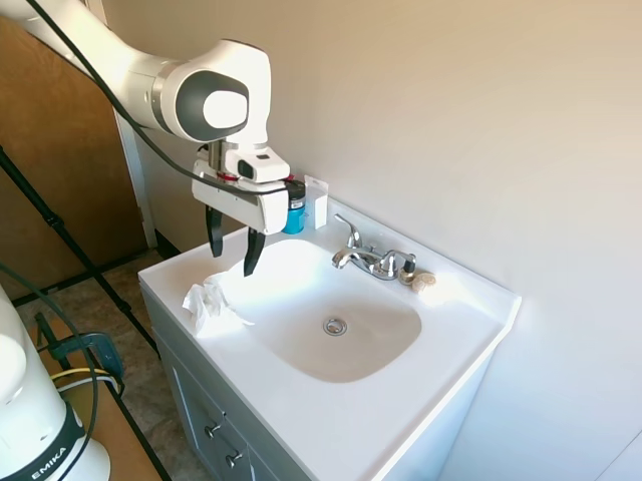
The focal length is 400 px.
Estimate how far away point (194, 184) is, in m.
0.68
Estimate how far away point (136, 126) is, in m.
0.55
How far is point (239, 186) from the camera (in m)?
0.60
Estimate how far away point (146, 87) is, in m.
0.49
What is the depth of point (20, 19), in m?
0.33
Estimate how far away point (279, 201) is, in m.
0.58
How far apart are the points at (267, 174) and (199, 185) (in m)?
0.17
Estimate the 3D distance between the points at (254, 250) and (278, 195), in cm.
10.9
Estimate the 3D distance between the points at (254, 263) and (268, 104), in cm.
25.1
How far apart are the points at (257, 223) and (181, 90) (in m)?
0.21
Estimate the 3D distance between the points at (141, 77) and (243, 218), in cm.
23.2
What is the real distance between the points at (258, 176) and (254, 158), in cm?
3.9
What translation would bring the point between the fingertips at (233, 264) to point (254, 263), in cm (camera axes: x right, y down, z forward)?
4.3, -0.4, -3.6
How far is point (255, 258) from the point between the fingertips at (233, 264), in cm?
6.3
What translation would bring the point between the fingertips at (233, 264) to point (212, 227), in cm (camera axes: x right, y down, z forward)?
-3.6, -6.3, -0.4
